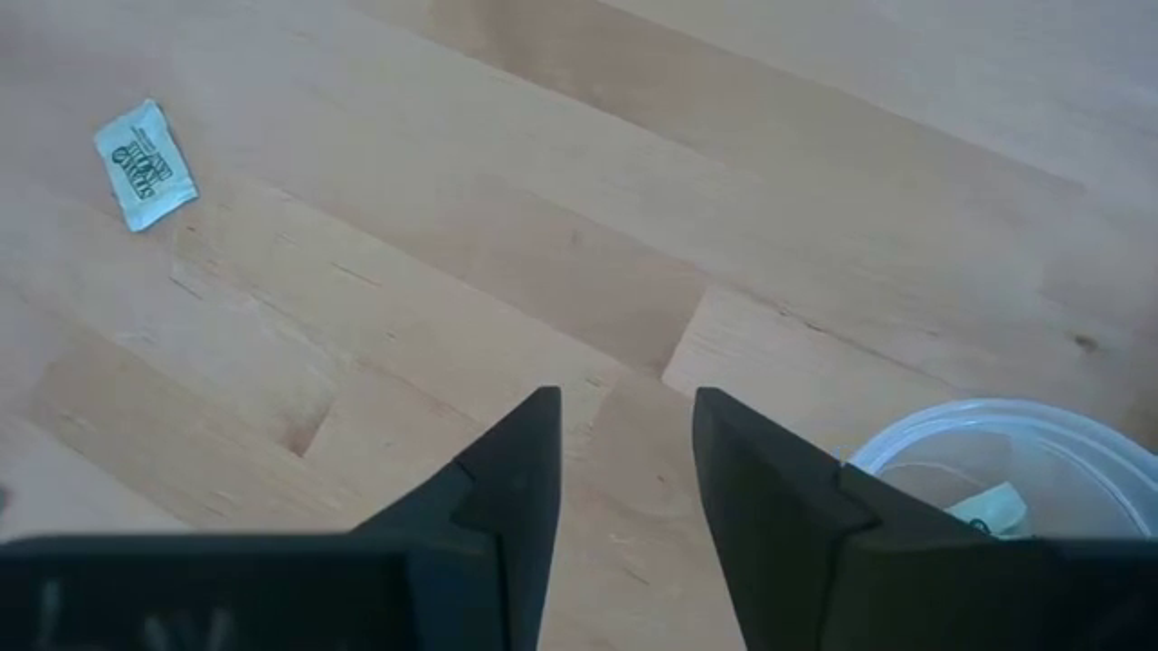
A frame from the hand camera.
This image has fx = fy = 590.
the small green packet at pixel (x=142, y=160) depth from viewpoint (cm)	27.7
the small green packet at pixel (x=142, y=160) span across (cm)	3.5
